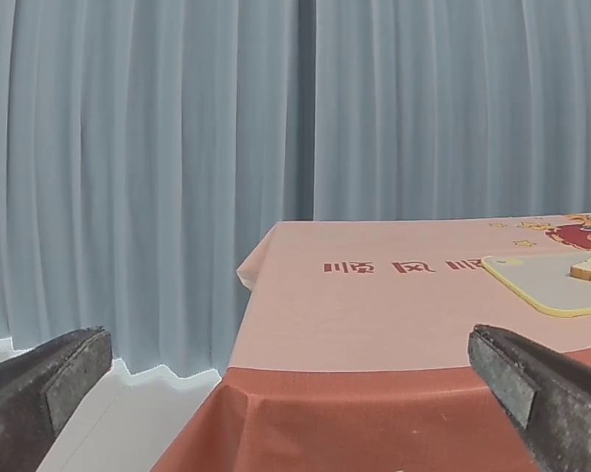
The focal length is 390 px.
[request] Could you estimate how far the surface at [181, 386] is from the camera? No need to be exact. Use a full sentence.
[reply] The camera is separated from the surface at [181, 386] by 5 ft.
[request] What is the distance between the camera and the surface at [245, 154]? No need to be exact. Use a full sentence.
[reply] By my estimate, the surface at [245, 154] is 4 ft from the camera.
[request] Who's farther from the camera here, the surface at [545, 120] or the surface at [572, 252]? Use a full sentence.
[reply] As for the surface at [545, 120] and the surface at [572, 252], the farther away is the surface at [545, 120].
[request] What's the camera's distance to the surface at [286, 82]? No need to be exact. Use a full sentence.
[reply] In camera coordinates, the surface at [286, 82] has a depth of 4 ft.
[request] What's the z-distance of the surface at [300, 161] from the camera? No need to be exact. Use a full sentence.
[reply] The z-distance from the camera to the surface at [300, 161] is 4 ft.
[request] Estimate the camera's range to the surface at [82, 218]. No need to be exact. Use a full sentence.
[reply] The photo places the surface at [82, 218] at a depth of 4 ft.
